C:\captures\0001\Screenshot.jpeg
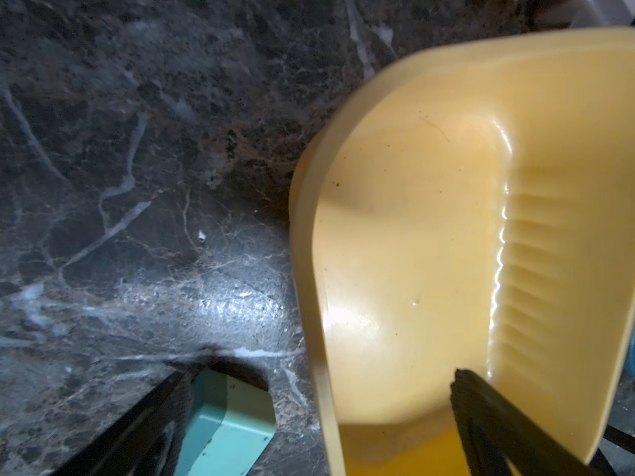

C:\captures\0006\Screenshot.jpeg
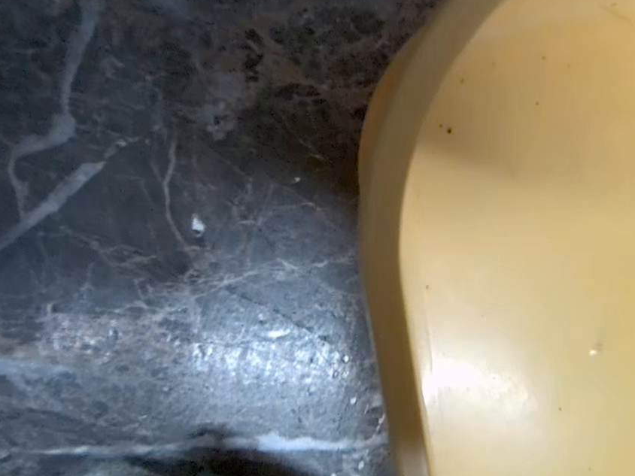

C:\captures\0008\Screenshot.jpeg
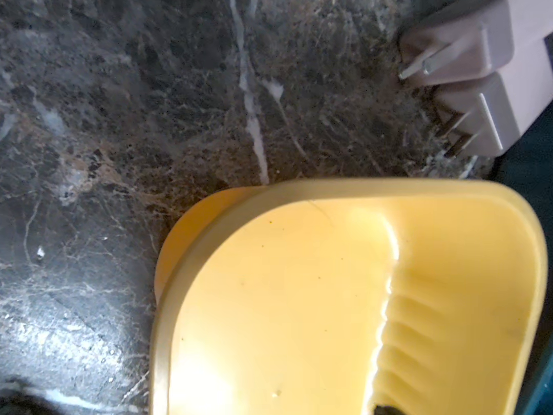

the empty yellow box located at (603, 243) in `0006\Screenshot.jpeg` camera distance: 15.0 cm
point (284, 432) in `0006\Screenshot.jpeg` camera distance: 16.1 cm
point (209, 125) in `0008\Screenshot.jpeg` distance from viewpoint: 15.5 cm
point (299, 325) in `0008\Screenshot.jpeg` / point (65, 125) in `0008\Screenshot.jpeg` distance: 15.0 cm
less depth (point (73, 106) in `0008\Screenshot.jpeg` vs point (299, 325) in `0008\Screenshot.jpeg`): Point (73, 106) in `0008\Screenshot.jpeg`
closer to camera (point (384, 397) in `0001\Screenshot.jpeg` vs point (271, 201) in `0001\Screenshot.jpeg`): Point (271, 201) in `0001\Screenshot.jpeg`
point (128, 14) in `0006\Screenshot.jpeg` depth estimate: 12.3 cm
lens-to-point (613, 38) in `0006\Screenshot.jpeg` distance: 13.1 cm
